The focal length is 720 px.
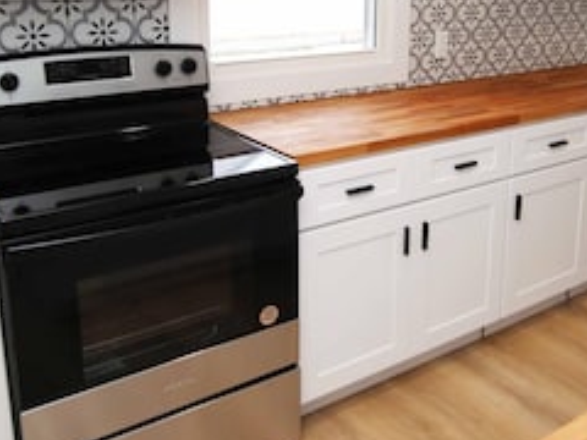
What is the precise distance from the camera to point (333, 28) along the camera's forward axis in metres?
2.78

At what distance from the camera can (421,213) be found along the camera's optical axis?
2359 mm

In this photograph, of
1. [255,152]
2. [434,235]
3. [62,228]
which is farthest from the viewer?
[434,235]

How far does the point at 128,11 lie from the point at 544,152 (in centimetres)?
156

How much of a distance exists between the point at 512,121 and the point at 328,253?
2.76 feet

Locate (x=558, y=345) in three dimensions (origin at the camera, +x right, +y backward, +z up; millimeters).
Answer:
(1028, -2775, -479)

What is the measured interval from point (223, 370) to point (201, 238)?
1.29 ft

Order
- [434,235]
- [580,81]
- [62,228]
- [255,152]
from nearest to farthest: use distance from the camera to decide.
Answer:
1. [62,228]
2. [255,152]
3. [434,235]
4. [580,81]

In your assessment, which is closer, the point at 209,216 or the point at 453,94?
the point at 209,216

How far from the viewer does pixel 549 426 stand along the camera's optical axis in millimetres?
2336

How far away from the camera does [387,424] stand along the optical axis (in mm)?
2394

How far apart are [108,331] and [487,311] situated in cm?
145

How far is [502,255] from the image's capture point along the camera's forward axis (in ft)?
8.74

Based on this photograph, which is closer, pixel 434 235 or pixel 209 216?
pixel 209 216

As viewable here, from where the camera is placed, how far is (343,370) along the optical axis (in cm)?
238

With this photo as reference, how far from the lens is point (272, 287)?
204cm

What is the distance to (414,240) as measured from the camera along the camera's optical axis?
93.6 inches

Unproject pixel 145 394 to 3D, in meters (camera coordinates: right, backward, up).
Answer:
(-0.35, -1.92, -0.42)

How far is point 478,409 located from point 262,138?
3.75 feet

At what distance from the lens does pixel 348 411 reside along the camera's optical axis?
2.46 m

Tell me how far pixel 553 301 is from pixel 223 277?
168 centimetres

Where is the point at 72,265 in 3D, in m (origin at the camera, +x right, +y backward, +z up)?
(-0.48, -1.70, -0.09)

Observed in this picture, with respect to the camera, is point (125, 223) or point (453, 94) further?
point (453, 94)
